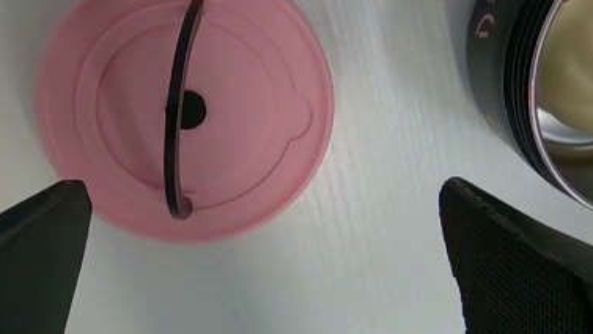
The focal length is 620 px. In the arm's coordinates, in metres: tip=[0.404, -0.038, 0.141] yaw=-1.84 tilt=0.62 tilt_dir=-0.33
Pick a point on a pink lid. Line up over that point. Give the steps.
Pink lid: at (255, 106)
Spot straight below the gripper: (252, 95)
Error right in the image ≈ 0.001 m
Error up in the image ≈ -0.005 m
Image right, in the arm's axes = (cos(yaw), sin(yaw)) = (cos(-1.84), sin(-1.84)) = (-0.266, -0.964)
Image up, in the arm's axes = (-sin(yaw), cos(yaw)) = (0.964, -0.266)
Move = error right × image right + error up × image up = 0.001 × (-0.266, -0.964) + (-0.005) × (0.964, -0.266) = (-0.005, 0.000) m
Goal = tip + move = (0.404, -0.038) + (-0.005, 0.000) = (0.399, -0.038) m
Distance to move = √((-0.005)² + 0.000²) = 0.005 m
Lined up already (within 0.02 m)? 0.005 < 0.02, so yes
